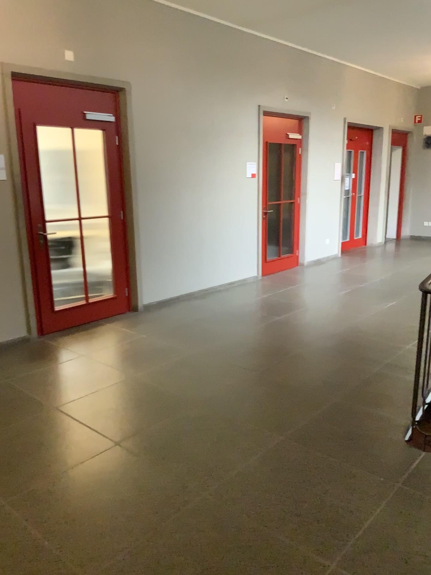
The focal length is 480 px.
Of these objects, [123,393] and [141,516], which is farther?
[123,393]

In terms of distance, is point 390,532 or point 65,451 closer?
point 390,532

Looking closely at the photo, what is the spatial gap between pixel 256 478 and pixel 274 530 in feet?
1.22

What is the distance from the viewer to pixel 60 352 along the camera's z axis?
423 centimetres

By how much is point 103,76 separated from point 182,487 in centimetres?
401

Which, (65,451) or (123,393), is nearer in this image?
(65,451)

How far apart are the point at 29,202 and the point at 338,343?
10.2ft

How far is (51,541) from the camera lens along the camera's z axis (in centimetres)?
202

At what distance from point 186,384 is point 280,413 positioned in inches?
31.1

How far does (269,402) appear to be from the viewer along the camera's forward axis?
3.27 meters

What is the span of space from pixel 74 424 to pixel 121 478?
680 mm

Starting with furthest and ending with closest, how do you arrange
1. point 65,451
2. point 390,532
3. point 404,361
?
point 404,361
point 65,451
point 390,532

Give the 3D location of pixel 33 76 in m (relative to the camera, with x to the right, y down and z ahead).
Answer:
(-1.61, -1.82, 4.25)

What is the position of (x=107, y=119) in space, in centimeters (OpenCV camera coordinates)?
(-110, -166, 489)

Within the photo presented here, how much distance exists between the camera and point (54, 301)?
4.81 meters

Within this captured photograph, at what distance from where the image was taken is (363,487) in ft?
7.70

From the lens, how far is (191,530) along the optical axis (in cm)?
208

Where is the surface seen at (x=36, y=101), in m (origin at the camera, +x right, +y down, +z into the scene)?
(-1.62, -1.64, 4.34)

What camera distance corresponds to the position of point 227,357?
4098mm

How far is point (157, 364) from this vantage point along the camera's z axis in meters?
3.96

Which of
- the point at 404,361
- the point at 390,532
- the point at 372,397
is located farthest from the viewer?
the point at 404,361

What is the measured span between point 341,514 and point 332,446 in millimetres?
572

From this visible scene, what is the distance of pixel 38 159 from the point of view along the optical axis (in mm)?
4469
